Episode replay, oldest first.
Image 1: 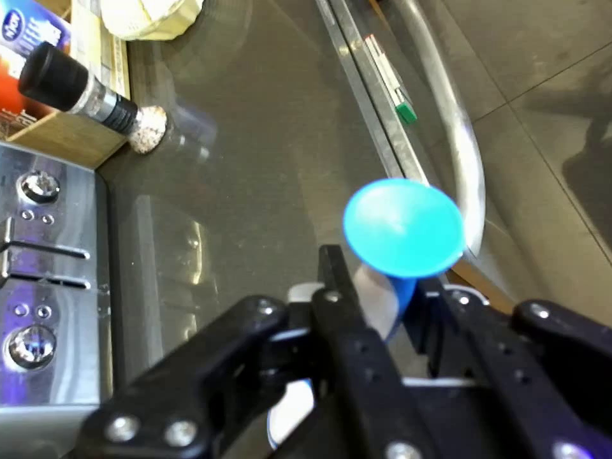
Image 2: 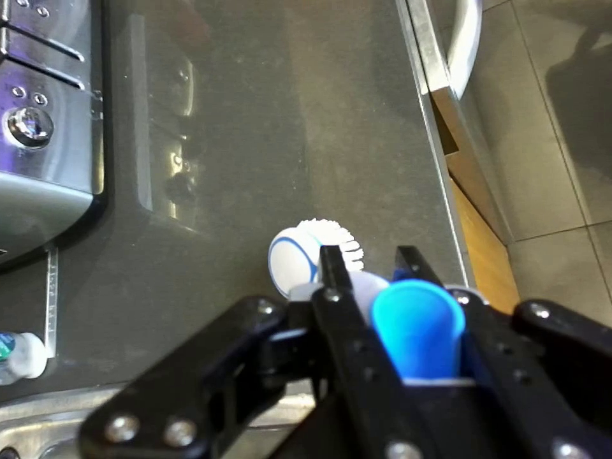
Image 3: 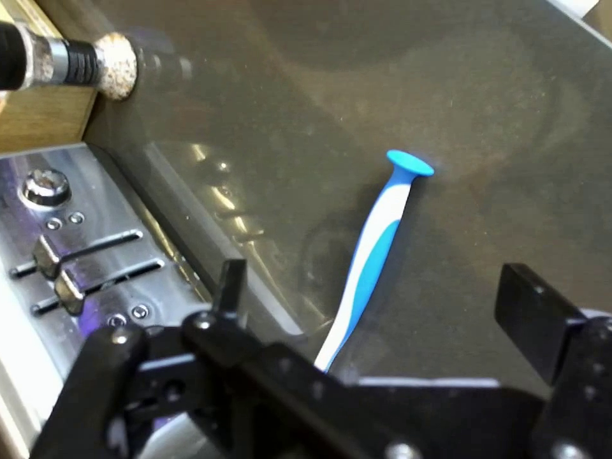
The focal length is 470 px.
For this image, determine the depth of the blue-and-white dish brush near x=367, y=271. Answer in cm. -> About 32.3 cm.
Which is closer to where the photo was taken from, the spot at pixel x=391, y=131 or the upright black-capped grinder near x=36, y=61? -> Pretty sure it's the spot at pixel x=391, y=131.
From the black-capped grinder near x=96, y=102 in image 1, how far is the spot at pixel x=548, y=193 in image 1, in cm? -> The distance is about 101.4 cm.
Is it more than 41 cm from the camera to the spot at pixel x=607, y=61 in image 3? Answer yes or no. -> No
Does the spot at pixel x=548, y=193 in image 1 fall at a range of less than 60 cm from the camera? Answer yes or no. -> No
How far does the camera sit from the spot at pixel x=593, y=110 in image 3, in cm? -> Approximately 24.4 cm.
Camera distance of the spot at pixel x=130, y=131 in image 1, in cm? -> Roughly 52.6 cm.
